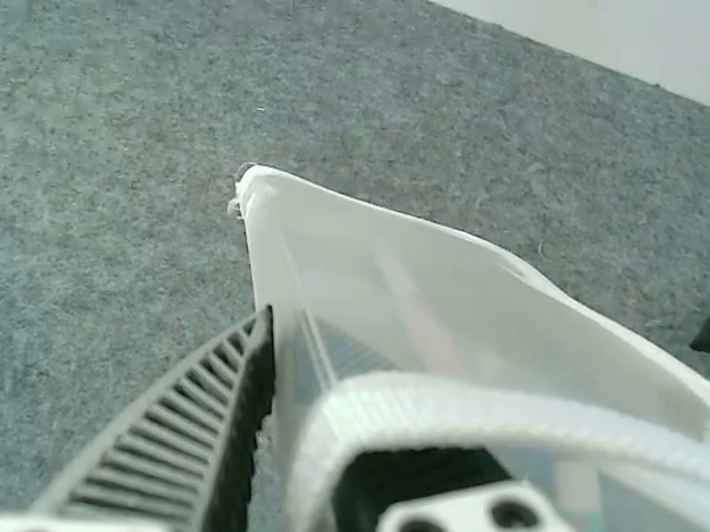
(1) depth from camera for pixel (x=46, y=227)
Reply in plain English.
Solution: The distance between the camera and pixel (x=46, y=227) comes out to 275 mm.
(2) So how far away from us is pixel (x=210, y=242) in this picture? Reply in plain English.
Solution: The camera is separated from pixel (x=210, y=242) by 286 mm.
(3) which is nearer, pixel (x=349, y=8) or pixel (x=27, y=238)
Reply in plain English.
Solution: Looking at pixel (x=349, y=8) and pixel (x=27, y=238), the camera sits closer to pixel (x=27, y=238).
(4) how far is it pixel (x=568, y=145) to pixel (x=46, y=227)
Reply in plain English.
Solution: A straight line from pixel (x=568, y=145) to pixel (x=46, y=227) would be 283 mm long.
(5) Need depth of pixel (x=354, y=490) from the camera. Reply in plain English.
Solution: The z-distance from the camera to pixel (x=354, y=490) is 85 mm.
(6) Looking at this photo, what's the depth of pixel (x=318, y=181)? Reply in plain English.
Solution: Along the camera's viewing axis, pixel (x=318, y=181) is 314 mm out.
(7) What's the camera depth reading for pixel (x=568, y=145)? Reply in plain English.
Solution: Pixel (x=568, y=145) appears at a camera distance of 351 mm.
